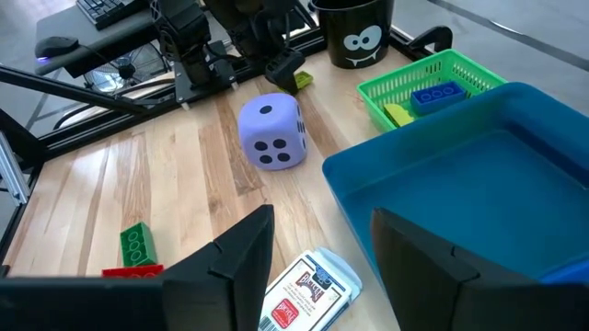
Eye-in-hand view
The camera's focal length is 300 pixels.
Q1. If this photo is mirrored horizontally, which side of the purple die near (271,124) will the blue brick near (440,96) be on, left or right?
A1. Left

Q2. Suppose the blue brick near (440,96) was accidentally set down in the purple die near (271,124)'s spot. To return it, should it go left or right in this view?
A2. Right

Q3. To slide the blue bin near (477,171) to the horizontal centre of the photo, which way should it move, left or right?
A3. Left

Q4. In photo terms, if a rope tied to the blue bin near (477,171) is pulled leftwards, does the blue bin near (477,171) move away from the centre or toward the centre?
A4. Toward the centre

